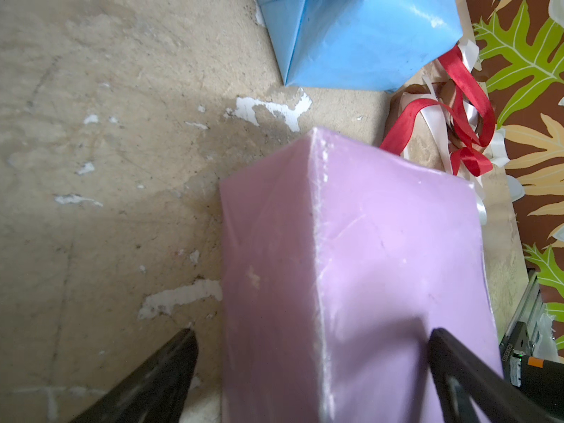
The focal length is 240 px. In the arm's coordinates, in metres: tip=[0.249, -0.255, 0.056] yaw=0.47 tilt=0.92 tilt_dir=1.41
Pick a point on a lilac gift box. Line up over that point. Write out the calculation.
Lilac gift box: pixel (353, 263)
Spot straight below the gripper: (315, 343)
Gap right in the picture ≈ -0.009 m, ignoring height (the point only appears right of the landing spot because of the viewpoint)
Gap up in the picture ≈ 0.028 m
Picture right, in the arm's axes = (cos(yaw), sin(yaw)) = (cos(0.47), sin(0.47)) = (0.892, 0.453)
Picture up, in the arm's axes = (-sin(yaw), cos(yaw)) = (-0.453, 0.892)
Move = gap right × picture right + gap up × picture up = -0.009 × (0.892, 0.453) + 0.028 × (-0.453, 0.892) = (-0.021, 0.021) m
Target = tip + move = (0.249, -0.255) + (-0.021, 0.021) = (0.228, -0.234) m
Length of the move = √((-0.021)² + 0.021²) = 0.030 m
Lined up before the move (within 0.02 m)? 0.030 ≥ 0.02, so no
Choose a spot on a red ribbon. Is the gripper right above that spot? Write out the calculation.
Red ribbon: pixel (454, 62)
Spot straight below the gripper: (315, 343)
Gap right in the picture ≈ 0.206 m
Gap up in the picture ≈ 0.245 m
Picture right, in the arm's axes = (cos(yaw), sin(yaw)) = (cos(0.47), sin(0.47)) = (0.892, 0.453)
Picture up, in the arm's axes = (-sin(yaw), cos(yaw)) = (-0.453, 0.892)
Move = gap right × picture right + gap up × picture up = 0.206 × (0.892, 0.453) + 0.245 × (-0.453, 0.892) = (0.073, 0.312) m
Target = tip + move = (0.249, -0.255) + (0.073, 0.312) = (0.322, 0.057) m
Length of the move = √(0.073² + 0.312²) = 0.320 m
Lined up (within 0.02 m)? 0.320 ≥ 0.02, so no
